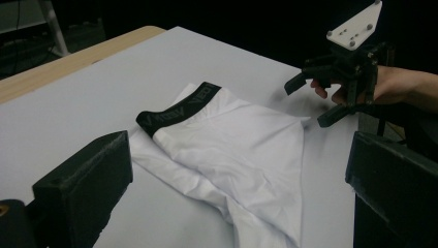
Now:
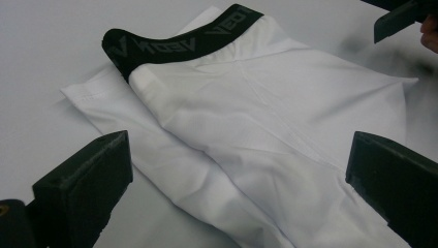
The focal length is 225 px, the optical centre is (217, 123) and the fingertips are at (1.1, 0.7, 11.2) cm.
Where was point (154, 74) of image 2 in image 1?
[166, 132]
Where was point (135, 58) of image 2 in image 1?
[155, 125]
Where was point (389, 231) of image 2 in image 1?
[287, 194]
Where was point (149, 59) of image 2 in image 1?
[162, 125]
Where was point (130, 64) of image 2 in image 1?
[153, 129]
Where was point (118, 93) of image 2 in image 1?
[146, 144]
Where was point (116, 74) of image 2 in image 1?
[144, 133]
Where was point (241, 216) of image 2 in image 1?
[216, 196]
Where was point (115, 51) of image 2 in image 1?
[145, 123]
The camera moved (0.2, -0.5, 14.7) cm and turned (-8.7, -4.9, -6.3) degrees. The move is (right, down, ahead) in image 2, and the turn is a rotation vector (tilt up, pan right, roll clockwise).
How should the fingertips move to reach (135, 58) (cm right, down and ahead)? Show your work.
In image 1: (155, 125)
Lens distortion: small
With the camera's turn undone = (155, 125) rotated by (8.7, 4.9, 6.3) degrees = (177, 85)
Disparity in x = 177 - 135 = 42 px
Pixels from centre = 177 - 217 = -40 px
Depth = (focal length · move right - pixels from centre · move ahead) / disparity = (225 · 0.2 - (-40) · 14.7) / 42 = (45 - (-588)) / 42 = 633 / 42 = 15.1 cm
Right of the camera = (x - centre x) · depth / focal length = (135 - 217) · 15.1 / 225 = -5.5 cm
Down from the camera = (y - centre y) · depth / focal length = (58 - 123) · 15.1 / 225 = -4.4 cm
Offset = (right, down, depth) - fingertips = (-5.5, -4.4, 15.1) - (1.1, 0.7, 11.2) = (-6.6, -5.1, 3.9) cm
Between the fingers? no
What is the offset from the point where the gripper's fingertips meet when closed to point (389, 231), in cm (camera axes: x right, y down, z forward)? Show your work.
In image 1: (287, 194)
Lens distortion: small
With the camera's turn undone = (287, 194) rotated by (8.7, 4.9, 6.3) degrees = (299, 168)
Disparity in x = 299 - 389 = -90 px
Pixels from centre = 299 - 217 = 82 px
Depth = (focal length · move right - pixels from centre · move ahead) / disparity = (225 · 0.2 - 82 · 14.7) / (-90) = (45 - 1205.4) / (-90) = -1160.4 / (-90) = 12.9 cm
Right of the camera ≈ 10.0 cm
Down from the camera ≈ 6.3 cm
Offset = (right, down, depth) - fingertips = (10.0, 6.3, 12.9) - (1.1, 0.7, 11.2) = (8.9, 5.6, 1.7) cm
Between the fingers? no
